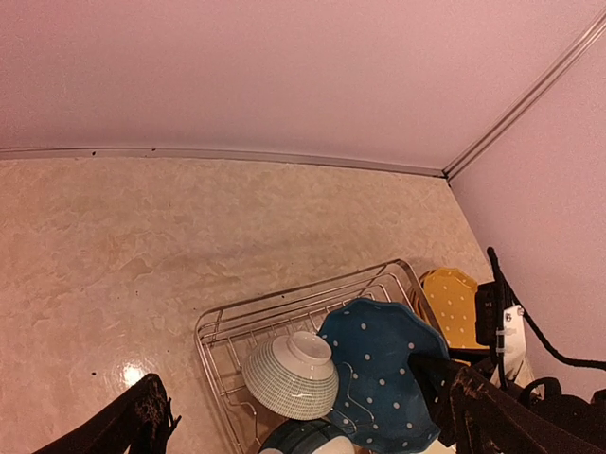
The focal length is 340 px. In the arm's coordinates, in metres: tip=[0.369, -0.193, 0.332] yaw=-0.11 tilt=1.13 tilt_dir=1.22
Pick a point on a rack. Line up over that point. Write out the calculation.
Rack: pixel (285, 302)
Where the gripper would land: (187, 417)
Error right in the picture ≈ 0.122 m
Error up in the picture ≈ 0.172 m
Picture right, in the arm's axes = (cos(yaw), sin(yaw)) = (cos(-0.11), sin(-0.11)) = (0.994, -0.110)
Picture up, in the arm's axes = (-sin(yaw), cos(yaw)) = (0.110, 0.994)
Move = error right × picture right + error up × picture up = 0.122 × (0.994, -0.110) + 0.172 × (0.110, 0.994) = (0.140, 0.158) m
Goal = tip + move = (0.369, -0.193) + (0.140, 0.158) = (0.509, -0.035) m
Length of the move = √(0.140² + 0.158²) = 0.211 m
Lined up before moving (within 0.02 m)? 0.211 ≥ 0.02, so no
